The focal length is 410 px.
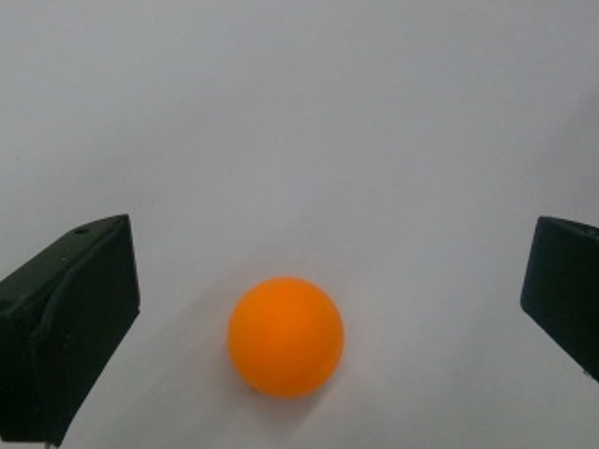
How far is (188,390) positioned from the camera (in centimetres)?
14.6

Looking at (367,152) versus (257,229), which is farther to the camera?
(367,152)

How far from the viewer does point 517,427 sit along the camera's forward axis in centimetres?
16.1

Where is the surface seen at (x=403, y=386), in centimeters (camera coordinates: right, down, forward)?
(4.1, 6.4, 16.1)

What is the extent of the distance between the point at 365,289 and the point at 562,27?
0.908ft

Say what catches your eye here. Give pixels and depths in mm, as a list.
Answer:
- ball [287,335]: 126 mm

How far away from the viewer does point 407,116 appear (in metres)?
0.236

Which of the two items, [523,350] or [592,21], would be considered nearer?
[523,350]

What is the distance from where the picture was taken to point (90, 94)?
0.204 m

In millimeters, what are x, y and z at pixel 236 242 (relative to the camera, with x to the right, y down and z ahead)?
(-28, 8, 178)

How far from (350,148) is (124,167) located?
0.373ft

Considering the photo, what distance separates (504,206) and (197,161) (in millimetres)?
160

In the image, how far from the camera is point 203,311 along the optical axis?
0.161 metres

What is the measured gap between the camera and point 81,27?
0.226 m

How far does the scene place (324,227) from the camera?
0.624 ft

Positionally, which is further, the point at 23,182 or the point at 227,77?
the point at 227,77

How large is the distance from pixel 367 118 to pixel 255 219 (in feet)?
0.304

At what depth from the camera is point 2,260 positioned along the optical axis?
15.7 centimetres
